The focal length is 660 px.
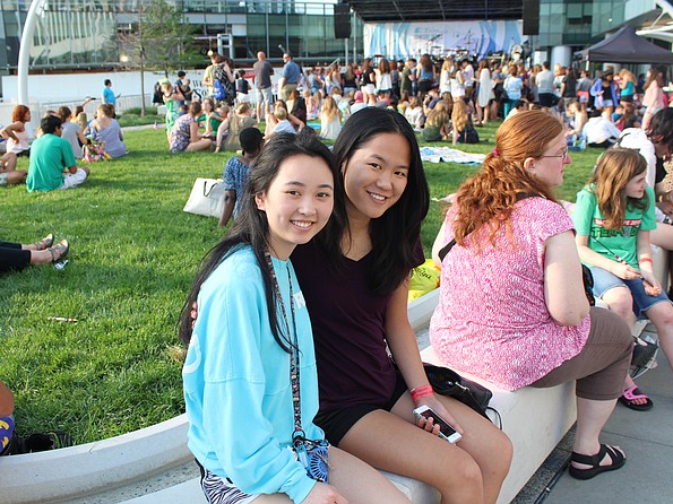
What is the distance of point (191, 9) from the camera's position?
4998 centimetres

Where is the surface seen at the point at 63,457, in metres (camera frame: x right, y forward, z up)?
(-1.22, 2.96, -0.92)

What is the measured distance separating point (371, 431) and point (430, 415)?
271 millimetres

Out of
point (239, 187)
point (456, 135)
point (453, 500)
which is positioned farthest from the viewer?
point (456, 135)

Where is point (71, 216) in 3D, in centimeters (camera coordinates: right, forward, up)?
(-319, 799, 43)

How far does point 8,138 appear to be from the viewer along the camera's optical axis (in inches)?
510

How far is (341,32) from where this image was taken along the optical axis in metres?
34.1

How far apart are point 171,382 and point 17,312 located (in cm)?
171

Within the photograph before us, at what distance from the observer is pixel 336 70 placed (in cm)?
2544

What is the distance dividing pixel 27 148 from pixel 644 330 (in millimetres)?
11869

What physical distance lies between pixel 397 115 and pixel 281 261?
791 millimetres

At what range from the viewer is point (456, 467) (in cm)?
230

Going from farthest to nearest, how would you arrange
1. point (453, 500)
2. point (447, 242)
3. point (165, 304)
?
point (165, 304), point (447, 242), point (453, 500)

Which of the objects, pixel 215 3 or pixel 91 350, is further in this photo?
pixel 215 3

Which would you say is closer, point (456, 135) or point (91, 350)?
point (91, 350)

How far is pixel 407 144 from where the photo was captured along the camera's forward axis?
250cm

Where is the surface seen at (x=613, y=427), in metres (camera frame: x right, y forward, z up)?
(1.61, 3.83, -1.02)

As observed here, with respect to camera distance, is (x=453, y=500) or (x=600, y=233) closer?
(x=453, y=500)

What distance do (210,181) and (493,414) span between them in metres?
5.82

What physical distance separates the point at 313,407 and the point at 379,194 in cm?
83

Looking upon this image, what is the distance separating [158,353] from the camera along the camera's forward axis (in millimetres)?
4208

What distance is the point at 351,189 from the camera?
2.52m

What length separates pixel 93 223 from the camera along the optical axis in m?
7.64
